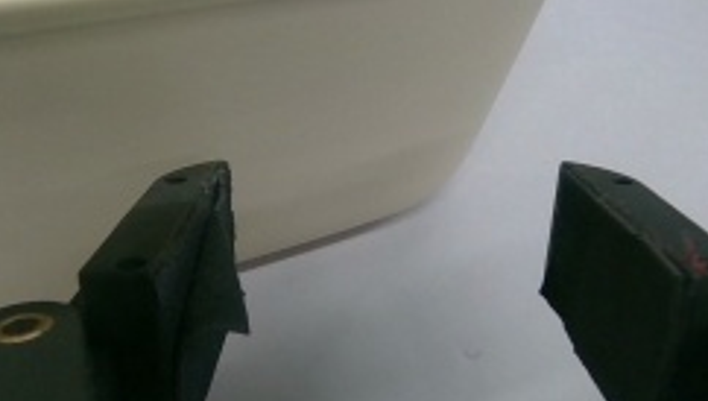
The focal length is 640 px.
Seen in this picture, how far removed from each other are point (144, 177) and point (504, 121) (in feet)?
0.439

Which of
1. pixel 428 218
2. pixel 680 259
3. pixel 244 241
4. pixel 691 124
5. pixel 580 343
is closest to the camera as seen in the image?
pixel 680 259

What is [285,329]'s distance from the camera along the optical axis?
149mm

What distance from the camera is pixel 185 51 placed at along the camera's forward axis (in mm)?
90

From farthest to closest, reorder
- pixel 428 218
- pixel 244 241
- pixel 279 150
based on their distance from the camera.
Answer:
pixel 428 218, pixel 244 241, pixel 279 150

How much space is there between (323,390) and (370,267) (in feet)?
0.119

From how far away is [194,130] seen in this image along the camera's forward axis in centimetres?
10.6

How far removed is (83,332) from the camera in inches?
2.88

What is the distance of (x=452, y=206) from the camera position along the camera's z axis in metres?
0.181

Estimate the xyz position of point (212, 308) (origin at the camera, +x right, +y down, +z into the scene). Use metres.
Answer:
(-0.021, 0.016, 0.095)

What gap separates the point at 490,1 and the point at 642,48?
0.529ft

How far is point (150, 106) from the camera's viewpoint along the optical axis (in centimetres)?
9.6

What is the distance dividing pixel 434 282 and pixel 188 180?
81mm

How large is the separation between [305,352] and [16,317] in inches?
3.16

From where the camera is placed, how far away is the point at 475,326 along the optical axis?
158 millimetres

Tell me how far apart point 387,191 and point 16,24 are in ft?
0.313

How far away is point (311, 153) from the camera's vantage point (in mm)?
127

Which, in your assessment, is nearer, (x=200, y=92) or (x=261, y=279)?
(x=200, y=92)

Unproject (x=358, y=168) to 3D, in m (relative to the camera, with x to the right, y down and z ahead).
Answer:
(0.001, -0.007, 0.140)

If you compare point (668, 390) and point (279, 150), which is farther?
point (279, 150)

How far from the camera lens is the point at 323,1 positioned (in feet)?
0.306

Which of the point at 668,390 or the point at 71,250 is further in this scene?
the point at 71,250

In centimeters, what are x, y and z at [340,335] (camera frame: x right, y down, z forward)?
(-0.3, 3.2, 15.0)
